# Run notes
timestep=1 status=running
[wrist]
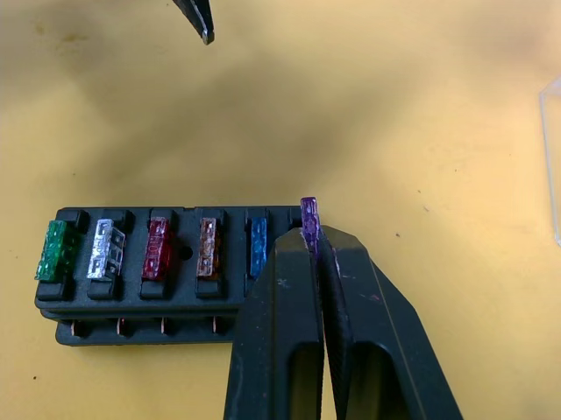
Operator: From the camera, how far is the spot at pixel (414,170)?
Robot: Roughly 17.6 cm.
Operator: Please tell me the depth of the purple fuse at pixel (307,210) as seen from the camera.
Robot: Roughly 10.5 cm.
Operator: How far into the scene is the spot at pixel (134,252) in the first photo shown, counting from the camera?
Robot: Roughly 12.1 cm.
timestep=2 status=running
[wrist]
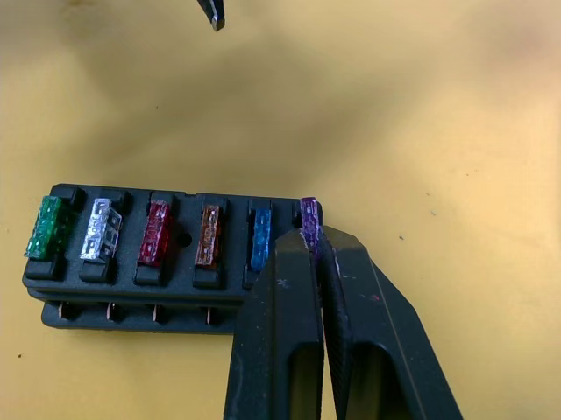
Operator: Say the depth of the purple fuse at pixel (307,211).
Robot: Roughly 10.6 cm.
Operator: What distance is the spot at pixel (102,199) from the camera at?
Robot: Roughly 11.3 cm.
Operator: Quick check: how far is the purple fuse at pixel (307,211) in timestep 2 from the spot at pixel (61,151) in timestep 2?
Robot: Roughly 12.3 cm.
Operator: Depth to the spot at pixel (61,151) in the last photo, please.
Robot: Roughly 15.7 cm.
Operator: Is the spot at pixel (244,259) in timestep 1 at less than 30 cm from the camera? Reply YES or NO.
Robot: YES.
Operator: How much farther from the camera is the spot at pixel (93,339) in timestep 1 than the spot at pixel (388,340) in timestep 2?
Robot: 6.2 cm.
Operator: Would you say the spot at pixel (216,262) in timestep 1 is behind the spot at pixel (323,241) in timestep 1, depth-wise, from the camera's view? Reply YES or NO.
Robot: YES.
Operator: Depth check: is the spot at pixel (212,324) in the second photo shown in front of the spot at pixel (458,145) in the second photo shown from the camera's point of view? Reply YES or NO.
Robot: YES.
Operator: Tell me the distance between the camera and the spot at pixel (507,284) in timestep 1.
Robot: Roughly 15.3 cm.
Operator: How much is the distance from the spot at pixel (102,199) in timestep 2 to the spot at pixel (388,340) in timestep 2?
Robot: Roughly 9.7 cm.
